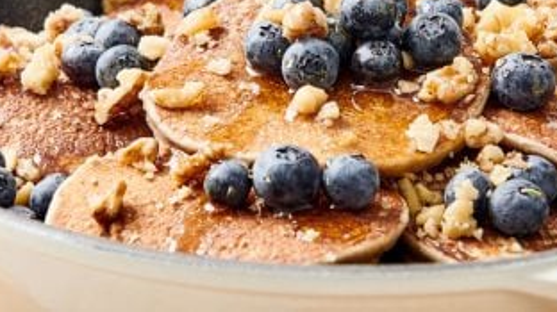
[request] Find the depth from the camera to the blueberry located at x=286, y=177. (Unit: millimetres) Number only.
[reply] 527
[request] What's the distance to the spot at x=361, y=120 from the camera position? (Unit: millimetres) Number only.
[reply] 563
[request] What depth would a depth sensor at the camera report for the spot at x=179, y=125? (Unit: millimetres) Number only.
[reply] 563
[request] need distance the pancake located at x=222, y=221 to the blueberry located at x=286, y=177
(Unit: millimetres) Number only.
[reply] 22
